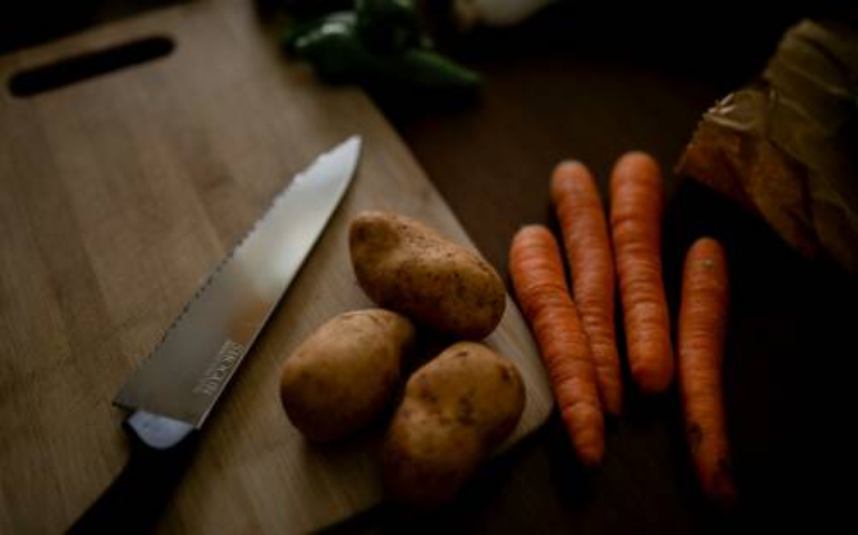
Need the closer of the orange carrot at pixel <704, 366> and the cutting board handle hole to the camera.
The orange carrot.
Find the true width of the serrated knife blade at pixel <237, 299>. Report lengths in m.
It's about 0.037m across.
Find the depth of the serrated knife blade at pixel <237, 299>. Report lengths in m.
About 0.514m.
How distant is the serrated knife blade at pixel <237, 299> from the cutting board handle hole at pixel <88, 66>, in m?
They're about 0.275m apart.
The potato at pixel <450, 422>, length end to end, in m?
It's about 0.082m long.
